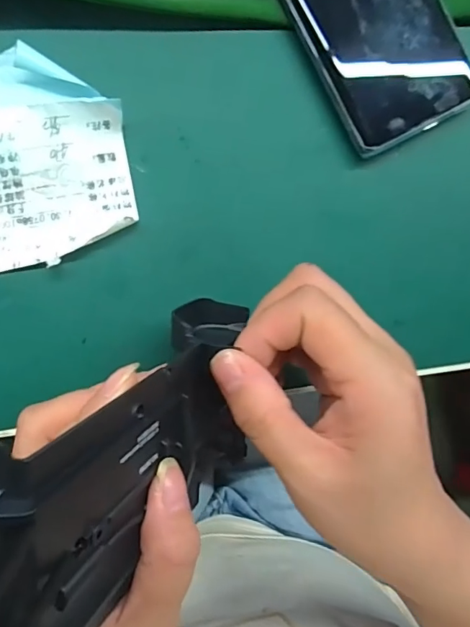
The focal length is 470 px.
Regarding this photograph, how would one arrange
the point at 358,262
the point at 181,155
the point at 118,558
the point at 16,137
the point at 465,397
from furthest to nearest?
the point at 465,397 → the point at 358,262 → the point at 181,155 → the point at 16,137 → the point at 118,558

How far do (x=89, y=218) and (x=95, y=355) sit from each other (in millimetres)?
61

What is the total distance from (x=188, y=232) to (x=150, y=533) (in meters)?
0.129

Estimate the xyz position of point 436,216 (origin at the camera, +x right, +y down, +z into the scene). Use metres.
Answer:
(0.100, -0.050, 0.252)

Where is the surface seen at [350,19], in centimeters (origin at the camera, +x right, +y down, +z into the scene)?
(5.3, -13.9, 22.5)

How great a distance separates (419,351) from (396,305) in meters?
0.025

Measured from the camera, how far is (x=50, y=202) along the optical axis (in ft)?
0.653

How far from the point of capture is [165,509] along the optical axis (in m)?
0.145

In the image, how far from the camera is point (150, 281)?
213mm

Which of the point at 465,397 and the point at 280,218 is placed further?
the point at 465,397

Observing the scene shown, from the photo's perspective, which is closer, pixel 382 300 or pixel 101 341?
pixel 101 341

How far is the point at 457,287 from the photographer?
0.833 feet

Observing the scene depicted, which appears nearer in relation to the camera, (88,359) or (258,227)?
(88,359)

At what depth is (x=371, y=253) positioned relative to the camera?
24.5 cm

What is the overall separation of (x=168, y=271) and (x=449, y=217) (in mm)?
147

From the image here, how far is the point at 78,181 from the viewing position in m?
0.202

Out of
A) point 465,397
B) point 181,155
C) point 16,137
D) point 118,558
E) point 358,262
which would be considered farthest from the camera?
point 465,397

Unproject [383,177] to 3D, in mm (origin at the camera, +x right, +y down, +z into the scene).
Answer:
(73, -69, 245)

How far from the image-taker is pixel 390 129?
0.762 feet

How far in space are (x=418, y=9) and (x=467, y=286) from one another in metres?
0.137

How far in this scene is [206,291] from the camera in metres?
0.221

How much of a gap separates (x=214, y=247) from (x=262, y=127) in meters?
0.061

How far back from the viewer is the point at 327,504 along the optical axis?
0.163 metres
